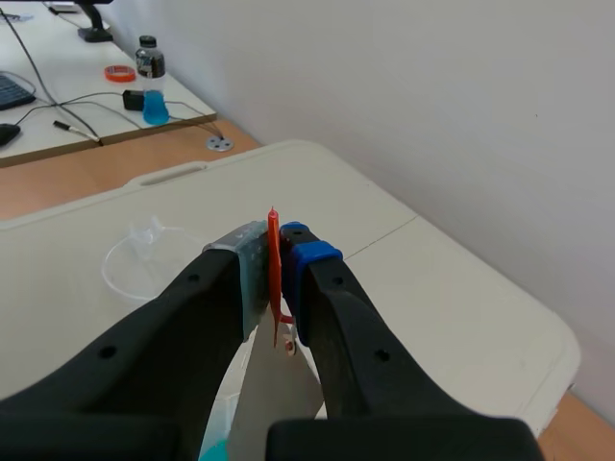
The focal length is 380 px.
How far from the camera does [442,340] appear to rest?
16.74 inches

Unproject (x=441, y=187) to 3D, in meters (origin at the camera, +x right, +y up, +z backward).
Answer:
(0.236, 0.075, -0.691)

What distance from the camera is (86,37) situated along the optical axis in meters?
1.370

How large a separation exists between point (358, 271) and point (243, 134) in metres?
0.734

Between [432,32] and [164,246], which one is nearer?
[164,246]

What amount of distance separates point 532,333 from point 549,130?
0.287 meters

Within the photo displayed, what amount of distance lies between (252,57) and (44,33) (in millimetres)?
961

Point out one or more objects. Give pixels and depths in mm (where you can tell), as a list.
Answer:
- thin orange handle (275,279)
- plate (281,402)
- red tape roll (118,74): 1199 mm
- empty beaker (145,264)

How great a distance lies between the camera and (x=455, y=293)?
480mm

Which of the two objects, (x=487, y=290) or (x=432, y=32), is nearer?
(x=487, y=290)

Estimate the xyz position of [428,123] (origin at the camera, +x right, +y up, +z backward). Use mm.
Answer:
(204, 187, -665)

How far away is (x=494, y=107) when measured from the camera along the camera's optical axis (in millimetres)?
573

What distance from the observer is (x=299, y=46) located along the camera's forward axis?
823mm

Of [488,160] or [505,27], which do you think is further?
[488,160]

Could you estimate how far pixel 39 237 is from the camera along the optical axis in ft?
1.419

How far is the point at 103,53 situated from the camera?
131.8 centimetres

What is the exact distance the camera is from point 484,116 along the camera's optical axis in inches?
23.14

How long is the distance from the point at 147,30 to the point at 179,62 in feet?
0.757
